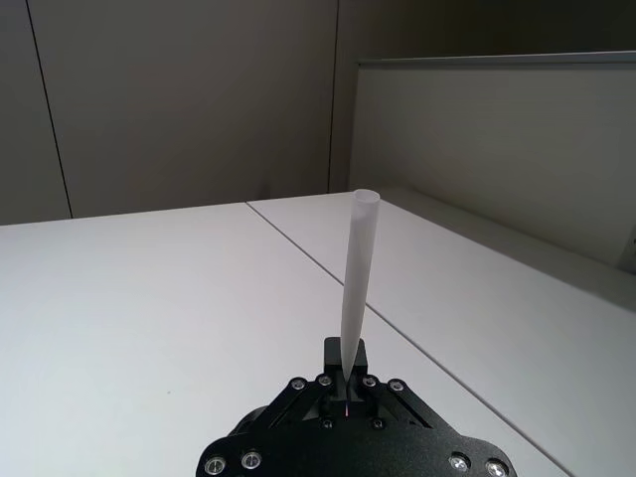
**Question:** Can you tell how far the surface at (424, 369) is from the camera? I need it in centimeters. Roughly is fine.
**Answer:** Approx. 42 cm

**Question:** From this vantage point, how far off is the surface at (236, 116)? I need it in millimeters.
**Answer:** Approx. 1312 mm

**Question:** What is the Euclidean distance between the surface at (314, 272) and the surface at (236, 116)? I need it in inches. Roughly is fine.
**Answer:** Approx. 35 in

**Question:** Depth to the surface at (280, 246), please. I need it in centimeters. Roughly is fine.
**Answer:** Approx. 69 cm

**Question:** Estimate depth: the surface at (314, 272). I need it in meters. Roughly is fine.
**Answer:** Approx. 0.60 m

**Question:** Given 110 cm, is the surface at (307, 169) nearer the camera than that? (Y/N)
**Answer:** N

